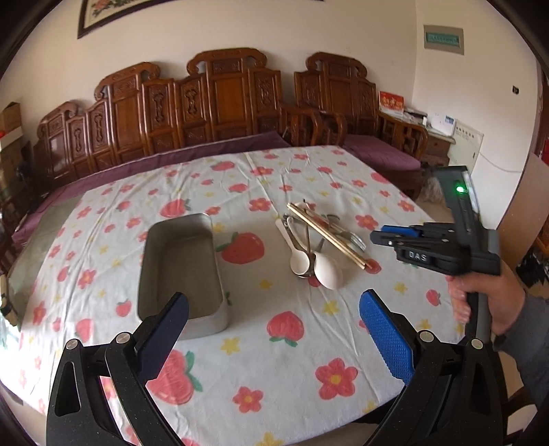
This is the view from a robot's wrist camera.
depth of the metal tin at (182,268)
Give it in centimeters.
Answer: 34.0
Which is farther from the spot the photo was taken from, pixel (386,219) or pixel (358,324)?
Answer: pixel (386,219)
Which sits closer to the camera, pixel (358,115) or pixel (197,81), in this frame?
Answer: pixel (197,81)
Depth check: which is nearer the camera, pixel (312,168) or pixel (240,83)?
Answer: pixel (312,168)
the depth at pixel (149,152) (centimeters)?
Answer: 114.4
